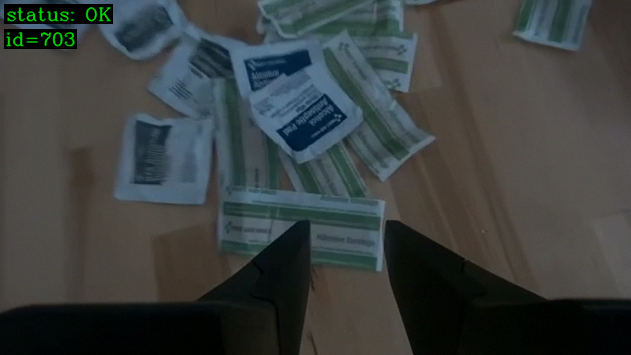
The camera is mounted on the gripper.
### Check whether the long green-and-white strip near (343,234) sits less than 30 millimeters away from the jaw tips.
No.

